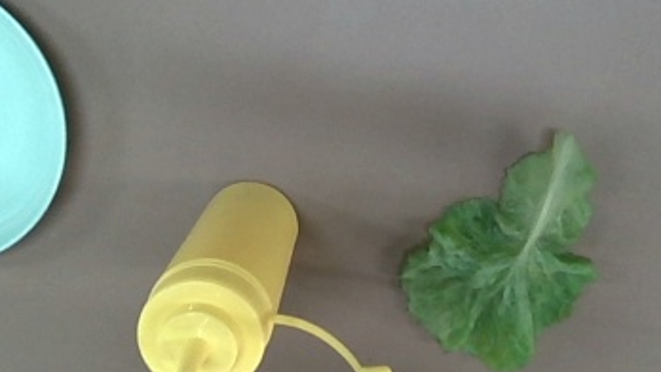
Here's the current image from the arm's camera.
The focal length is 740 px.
(1) When the leaf is moved to the yellow bottle, does it go right or left in the photo?
Solution: left
(2) Would a finger opening of 7 centimeters be too small for the leaf?
Solution: yes
